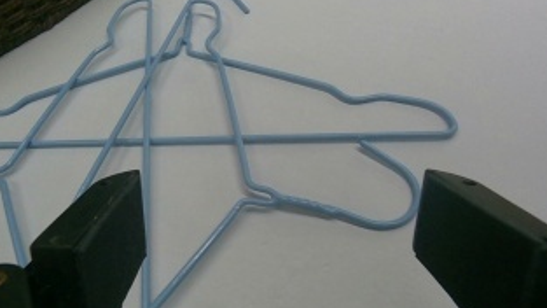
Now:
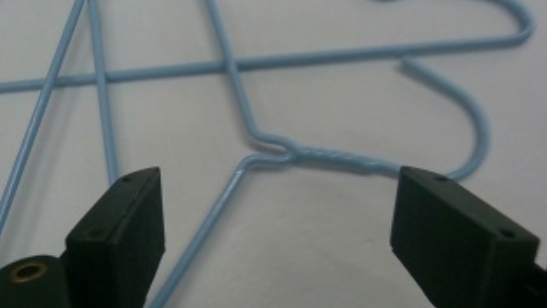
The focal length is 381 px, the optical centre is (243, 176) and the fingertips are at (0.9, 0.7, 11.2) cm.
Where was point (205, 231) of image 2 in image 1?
[203, 250]
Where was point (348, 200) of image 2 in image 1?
[314, 235]
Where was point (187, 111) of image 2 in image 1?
[204, 167]
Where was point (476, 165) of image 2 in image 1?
[411, 217]
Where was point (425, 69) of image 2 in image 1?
[377, 150]
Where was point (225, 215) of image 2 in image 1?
[220, 240]
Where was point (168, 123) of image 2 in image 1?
[189, 175]
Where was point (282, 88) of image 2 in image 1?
[273, 156]
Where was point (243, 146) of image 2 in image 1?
[241, 193]
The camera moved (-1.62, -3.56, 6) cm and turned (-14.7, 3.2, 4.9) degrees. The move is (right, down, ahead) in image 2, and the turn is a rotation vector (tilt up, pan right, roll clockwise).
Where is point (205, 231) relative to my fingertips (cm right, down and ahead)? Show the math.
In image 1: (203, 250)
Lens distortion: small
Without the rotation = (203, 250) rotated by (14.7, -3.2, -4.9) degrees = (184, 156)
Disparity in y = 156 − 231 = -75 px
Pixels from centre = 156 − 176 = -20 px
Depth = (focal length × move down − pixels from centre × move ahead) ÷ disparity = (381 × (-3.56) − (-20) × 6) ÷ (-75) = (-1356.36 − (-120)) ÷ (-75) = -1236.36 ÷ (-75) = 16.5 cm
Right of the camera = (x − centre x) × depth ÷ focal length = (205 − 243) × 16.5 ÷ 381 = -1.6 cm
Down from the camera = (y − centre y) × depth ÷ focal length = (231 − 176) × 16.5 ÷ 381 = 2.4 cm
From the fingertips = (right, down, depth) − fingertips = (-1.6, 2.4, 16.5) − (0.9, 0.7, 11.2) = (-2.5, 1.7, 5.3) cm
Between the fingers? no
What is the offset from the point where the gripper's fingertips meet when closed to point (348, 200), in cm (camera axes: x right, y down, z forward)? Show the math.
In image 1: (314, 235)
Lens distortion: small
Without the rotation = (314, 235) rotated by (14.7, -3.2, -4.9) degrees = (292, 131)
Disparity in y = 131 − 200 = -69 px
Pixels from centre = 131 − 176 = -45 px
Depth = (focal length × move down − pixels from centre × move ahead) ÷ disparity = (381 × (-3.56) − (-45) × 6) ÷ (-69) = (-1356.36 − (-270)) ÷ (-69) = -1086.36 ÷ (-69) = 15.7 cm
Right of the camera = (x − centre x) × depth ÷ focal length = (348 − 243) × 15.7 ÷ 381 = 4.3 cm
Down from the camera = (y − centre y) × depth ÷ focal length = (200 − 176) × 15.7 ÷ 381 = 1.0 cm
From the fingertips = (right, down, depth) − fingertips = (4.3, 1.0, 15.7) − (0.9, 0.7, 11.2) = (3.4, 0.3, 4.5) cm
Between the fingers? no
